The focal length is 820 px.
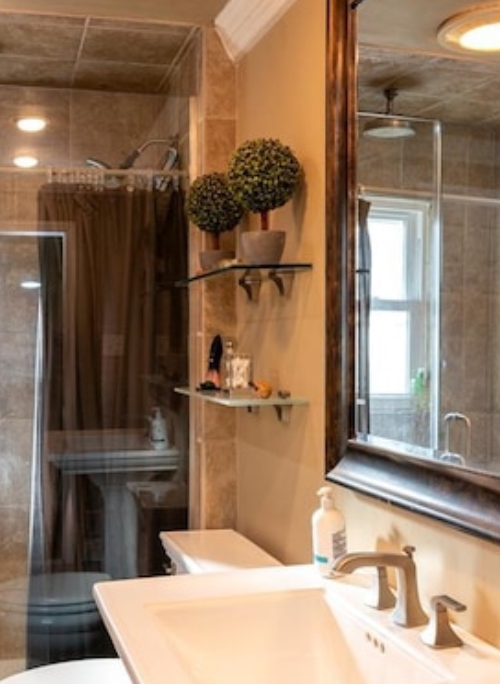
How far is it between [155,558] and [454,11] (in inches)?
74.9

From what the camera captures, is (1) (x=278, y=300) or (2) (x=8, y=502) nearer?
(1) (x=278, y=300)

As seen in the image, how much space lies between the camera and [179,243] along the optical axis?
2708 millimetres

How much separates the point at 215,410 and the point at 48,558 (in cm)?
85

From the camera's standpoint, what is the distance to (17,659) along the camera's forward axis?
2749 mm

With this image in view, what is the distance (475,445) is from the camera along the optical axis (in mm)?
1324

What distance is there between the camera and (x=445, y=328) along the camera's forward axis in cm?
145

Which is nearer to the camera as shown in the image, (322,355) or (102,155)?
(322,355)

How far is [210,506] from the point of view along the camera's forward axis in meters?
2.49

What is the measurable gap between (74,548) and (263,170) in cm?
152

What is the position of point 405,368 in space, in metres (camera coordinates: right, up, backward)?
(0.28, -0.05, -1.56)

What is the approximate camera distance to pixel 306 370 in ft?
6.55

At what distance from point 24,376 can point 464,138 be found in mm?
1847

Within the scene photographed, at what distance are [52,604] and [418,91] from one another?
2.08 metres

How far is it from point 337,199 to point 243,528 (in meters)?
1.09

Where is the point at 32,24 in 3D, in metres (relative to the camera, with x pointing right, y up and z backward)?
(-0.66, 0.95, -2.51)

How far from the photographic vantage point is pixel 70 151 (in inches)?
112

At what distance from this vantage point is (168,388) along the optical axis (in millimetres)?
2726

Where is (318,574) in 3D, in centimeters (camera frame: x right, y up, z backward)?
(14, -48, -167)

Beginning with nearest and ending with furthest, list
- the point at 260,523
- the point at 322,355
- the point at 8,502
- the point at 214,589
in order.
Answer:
the point at 214,589 < the point at 322,355 < the point at 260,523 < the point at 8,502

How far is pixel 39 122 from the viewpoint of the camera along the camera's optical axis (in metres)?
2.86

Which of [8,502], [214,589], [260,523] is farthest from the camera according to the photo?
[8,502]

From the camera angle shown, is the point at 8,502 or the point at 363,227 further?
the point at 8,502
